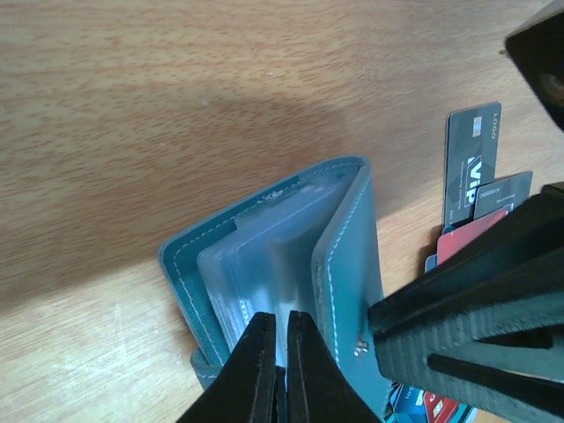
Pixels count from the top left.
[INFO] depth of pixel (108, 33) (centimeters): 8.8
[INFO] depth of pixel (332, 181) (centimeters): 12.3
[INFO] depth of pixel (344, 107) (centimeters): 13.8
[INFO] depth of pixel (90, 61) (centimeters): 8.7
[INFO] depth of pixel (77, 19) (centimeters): 8.4
